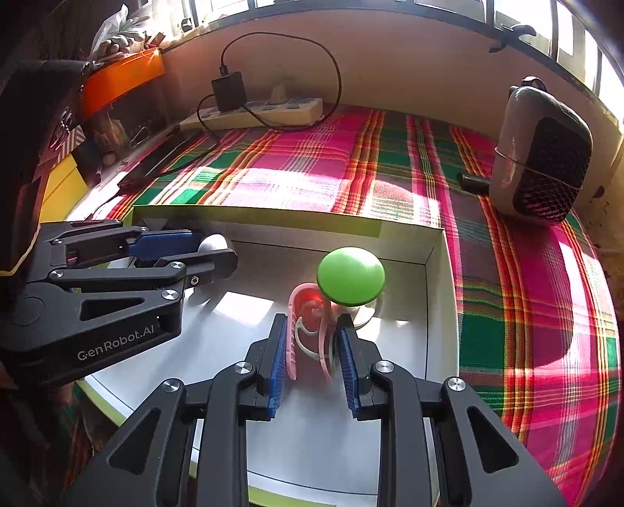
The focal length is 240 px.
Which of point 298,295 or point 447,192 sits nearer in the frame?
point 298,295

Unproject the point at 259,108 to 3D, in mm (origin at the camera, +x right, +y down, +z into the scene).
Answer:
(-81, -245, 321)

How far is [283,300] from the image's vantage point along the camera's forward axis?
0.144m

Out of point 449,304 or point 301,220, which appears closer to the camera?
point 449,304

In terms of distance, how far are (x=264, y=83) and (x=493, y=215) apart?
1.470 feet

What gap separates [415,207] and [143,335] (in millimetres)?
206

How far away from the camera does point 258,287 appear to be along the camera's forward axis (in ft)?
0.494

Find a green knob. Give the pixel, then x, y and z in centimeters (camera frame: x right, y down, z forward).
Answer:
(350, 275), at (2.0, 0.7, 11.6)

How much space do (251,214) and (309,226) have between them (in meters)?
0.038

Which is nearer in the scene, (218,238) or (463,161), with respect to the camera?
(218,238)

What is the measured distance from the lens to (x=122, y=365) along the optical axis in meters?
0.119

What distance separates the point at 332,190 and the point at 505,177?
0.544 feet

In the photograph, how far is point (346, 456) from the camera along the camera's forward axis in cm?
8.8

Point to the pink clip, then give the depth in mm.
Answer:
[310,331], 119 mm

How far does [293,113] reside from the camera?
296 mm

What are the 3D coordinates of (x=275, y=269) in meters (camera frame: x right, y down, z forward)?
(-0.023, 0.005, 0.157)

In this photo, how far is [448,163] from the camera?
0.779ft

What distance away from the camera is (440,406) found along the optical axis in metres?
0.061

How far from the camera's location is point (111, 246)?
113 millimetres

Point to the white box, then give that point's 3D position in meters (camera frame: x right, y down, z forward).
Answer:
(436, 273), at (0.073, 0.007, 0.125)

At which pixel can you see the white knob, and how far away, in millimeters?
[212,243], 147 millimeters
